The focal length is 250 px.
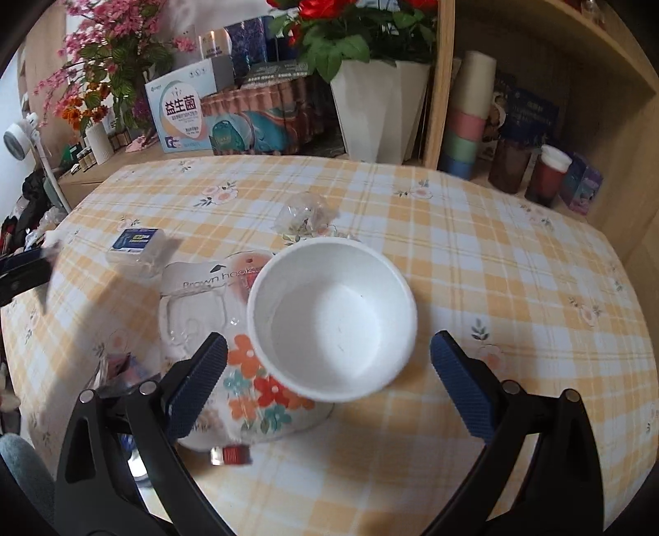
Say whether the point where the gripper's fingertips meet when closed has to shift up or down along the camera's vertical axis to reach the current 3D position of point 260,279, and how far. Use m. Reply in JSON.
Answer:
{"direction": "up", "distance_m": 0.029}

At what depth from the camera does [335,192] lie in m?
0.31

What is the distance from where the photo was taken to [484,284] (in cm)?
20.5

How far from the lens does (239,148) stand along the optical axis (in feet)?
1.41

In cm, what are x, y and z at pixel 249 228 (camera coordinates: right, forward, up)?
(-8.8, 26.4, 3.9)

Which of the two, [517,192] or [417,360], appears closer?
[417,360]

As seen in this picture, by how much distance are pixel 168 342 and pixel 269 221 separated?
0.17m

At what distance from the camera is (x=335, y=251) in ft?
0.47

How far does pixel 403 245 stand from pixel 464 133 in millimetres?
243

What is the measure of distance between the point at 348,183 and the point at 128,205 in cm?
37.8

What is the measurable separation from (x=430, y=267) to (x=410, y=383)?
0.11 m

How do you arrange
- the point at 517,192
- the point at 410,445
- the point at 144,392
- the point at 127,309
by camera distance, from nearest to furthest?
the point at 144,392, the point at 410,445, the point at 127,309, the point at 517,192

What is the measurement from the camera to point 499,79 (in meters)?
0.33

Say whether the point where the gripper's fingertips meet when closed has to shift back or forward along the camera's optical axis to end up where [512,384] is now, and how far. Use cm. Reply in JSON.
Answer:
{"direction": "back", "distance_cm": 6.6}

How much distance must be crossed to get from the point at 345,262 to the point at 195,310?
0.395 feet

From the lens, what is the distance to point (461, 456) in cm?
11.1

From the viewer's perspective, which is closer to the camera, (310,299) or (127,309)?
(310,299)

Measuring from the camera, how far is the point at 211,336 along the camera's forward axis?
0.10 meters

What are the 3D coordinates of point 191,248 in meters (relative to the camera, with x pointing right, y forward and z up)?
(-0.151, 0.247, 0.018)

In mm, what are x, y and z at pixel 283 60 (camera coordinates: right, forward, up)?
(-117, 478, 512)

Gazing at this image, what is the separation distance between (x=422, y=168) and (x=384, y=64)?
0.17 m

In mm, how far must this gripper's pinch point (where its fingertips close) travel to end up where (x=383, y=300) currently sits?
34

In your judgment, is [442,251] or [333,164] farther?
[333,164]

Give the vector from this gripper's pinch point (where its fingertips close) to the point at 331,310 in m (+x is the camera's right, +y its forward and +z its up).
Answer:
(0.000, 0.016, 0.010)

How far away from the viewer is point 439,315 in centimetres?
18.6

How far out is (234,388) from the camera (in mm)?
141

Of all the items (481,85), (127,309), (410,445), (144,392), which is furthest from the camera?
(481,85)
